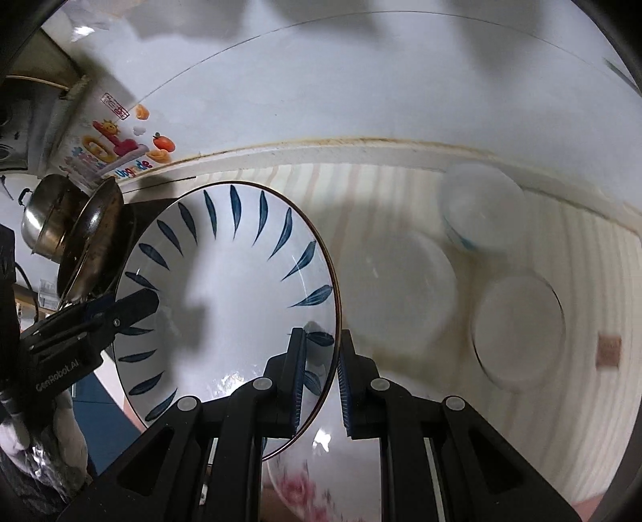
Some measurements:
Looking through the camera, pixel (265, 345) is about 15.2 centimetres away.
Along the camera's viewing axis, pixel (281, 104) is 29.2 centimetres out.
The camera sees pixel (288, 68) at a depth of 22.8 centimetres.
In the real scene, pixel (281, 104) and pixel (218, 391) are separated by 35.3 centimetres, point to point.
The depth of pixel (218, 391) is 15.1 centimetres.
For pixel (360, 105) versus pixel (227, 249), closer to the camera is pixel (227, 249).
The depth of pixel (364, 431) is 6.3 centimetres.
